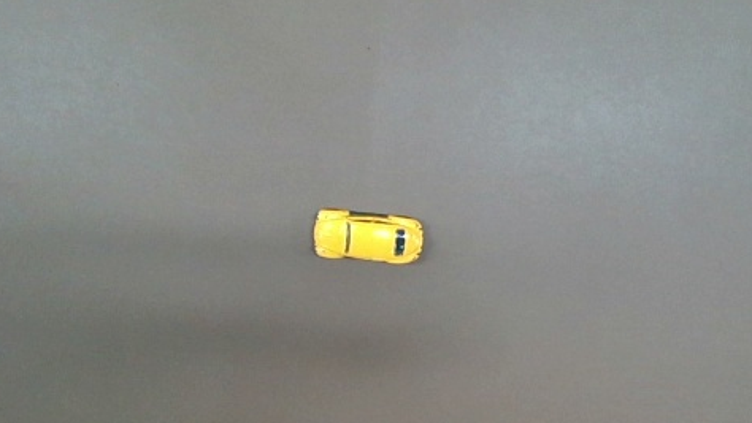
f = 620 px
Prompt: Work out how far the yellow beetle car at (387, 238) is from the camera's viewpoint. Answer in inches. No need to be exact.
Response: I'd say 22 inches.

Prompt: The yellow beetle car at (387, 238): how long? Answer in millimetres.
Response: Roughly 103 millimetres.

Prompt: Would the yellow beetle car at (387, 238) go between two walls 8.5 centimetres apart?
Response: Yes.

